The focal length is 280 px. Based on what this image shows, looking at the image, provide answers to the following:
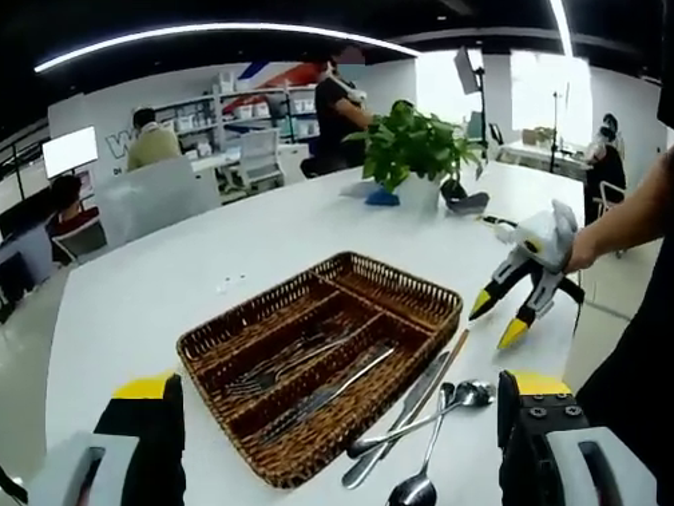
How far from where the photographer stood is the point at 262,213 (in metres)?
0.95

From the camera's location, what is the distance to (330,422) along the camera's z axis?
0.917ft

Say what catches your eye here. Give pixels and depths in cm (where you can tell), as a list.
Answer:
- large spoon (413,501)
- knife (400,420): 27.6 cm
- potted plant (415,149): 72.2 cm
- brown wicker cutlery basket (226,329): 40.3 cm

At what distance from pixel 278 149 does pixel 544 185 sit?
257.2 cm

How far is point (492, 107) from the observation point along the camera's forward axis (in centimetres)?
418.7

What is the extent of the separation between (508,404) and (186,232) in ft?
3.26

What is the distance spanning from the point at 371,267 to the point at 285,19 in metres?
4.54

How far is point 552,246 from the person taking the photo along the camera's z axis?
273 millimetres

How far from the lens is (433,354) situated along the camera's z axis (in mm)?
346

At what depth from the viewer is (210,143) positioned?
171.68 inches

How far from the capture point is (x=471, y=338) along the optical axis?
0.38 meters

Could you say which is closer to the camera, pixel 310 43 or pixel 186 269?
pixel 186 269

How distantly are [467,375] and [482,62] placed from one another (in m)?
5.72

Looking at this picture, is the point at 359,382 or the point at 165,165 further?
the point at 165,165

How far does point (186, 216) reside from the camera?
107.3cm

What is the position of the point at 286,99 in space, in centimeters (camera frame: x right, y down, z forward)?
(-72.4, -225.4, 368.0)

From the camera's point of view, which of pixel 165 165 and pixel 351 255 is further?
pixel 165 165

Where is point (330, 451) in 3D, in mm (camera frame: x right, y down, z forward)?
(-5, 197, 231)
